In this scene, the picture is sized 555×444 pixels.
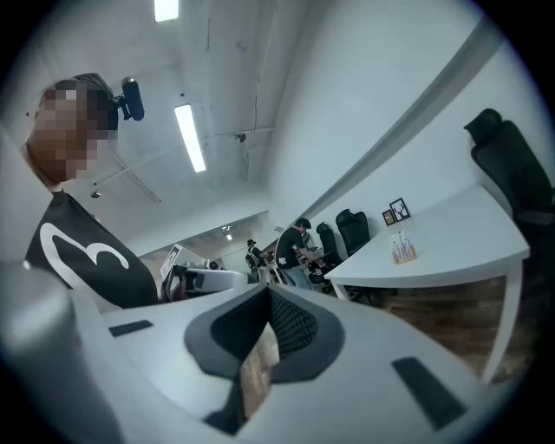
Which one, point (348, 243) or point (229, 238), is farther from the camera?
point (229, 238)

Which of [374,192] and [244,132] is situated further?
[244,132]

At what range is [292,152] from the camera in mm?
2036

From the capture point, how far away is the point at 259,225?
455.9cm

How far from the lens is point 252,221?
4.83 m

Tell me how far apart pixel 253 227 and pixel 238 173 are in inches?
87.91

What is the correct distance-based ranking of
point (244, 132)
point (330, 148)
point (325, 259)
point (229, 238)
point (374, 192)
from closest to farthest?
1. point (374, 192)
2. point (330, 148)
3. point (325, 259)
4. point (244, 132)
5. point (229, 238)

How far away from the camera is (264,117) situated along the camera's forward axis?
1.95 m

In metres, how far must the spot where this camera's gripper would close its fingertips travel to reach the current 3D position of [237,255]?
4.86

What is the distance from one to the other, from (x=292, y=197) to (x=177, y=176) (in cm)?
260.1

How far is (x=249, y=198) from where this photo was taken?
3447 millimetres

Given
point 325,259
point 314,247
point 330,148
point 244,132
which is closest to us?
point 330,148

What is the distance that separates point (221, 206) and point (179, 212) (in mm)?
1094

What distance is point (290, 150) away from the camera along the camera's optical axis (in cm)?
205.3

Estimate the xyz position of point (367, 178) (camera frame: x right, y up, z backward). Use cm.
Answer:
(100.5, 47.1, -122.6)

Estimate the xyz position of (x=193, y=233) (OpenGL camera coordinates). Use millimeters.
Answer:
(-1905, -293, -2785)

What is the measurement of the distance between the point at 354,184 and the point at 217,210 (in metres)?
2.93

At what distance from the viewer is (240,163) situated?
9.892 feet

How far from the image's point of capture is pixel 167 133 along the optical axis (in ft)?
4.92

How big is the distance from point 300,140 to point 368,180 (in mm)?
1131

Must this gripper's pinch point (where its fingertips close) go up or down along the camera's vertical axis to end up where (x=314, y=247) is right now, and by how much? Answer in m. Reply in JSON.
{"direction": "down", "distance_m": 0.482}

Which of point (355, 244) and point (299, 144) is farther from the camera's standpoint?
point (299, 144)

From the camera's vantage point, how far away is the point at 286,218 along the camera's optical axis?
3125mm

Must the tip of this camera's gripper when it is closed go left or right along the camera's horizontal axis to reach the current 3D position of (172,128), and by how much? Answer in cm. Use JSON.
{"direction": "left", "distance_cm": 160.4}

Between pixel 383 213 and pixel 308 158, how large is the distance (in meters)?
1.24

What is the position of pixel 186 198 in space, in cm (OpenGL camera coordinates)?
(-230.1, 59.7, -298.8)

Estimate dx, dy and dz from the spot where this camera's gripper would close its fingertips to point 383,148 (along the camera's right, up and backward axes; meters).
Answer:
(1.035, 0.741, -0.833)
